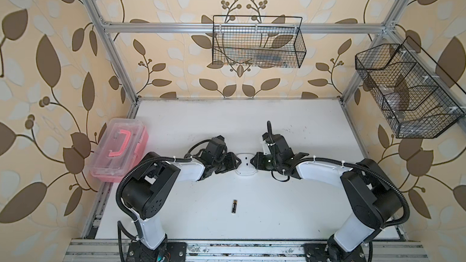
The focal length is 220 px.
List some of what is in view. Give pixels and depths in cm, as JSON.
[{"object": "black gold AA battery", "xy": [235, 205], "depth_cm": 85.3}, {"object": "aluminium mounting rail", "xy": [79, 255], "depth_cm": 76.2}, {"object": "pink clear plastic box", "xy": [124, 142], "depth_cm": 91.2}]
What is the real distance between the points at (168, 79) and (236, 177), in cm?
62.4
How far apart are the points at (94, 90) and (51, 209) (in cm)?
46.1
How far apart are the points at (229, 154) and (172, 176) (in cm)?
38.4
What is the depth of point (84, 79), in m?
0.852
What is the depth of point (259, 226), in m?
0.825
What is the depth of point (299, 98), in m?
1.259
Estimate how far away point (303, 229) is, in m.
0.815
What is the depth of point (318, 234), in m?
0.802
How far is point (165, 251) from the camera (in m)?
0.688
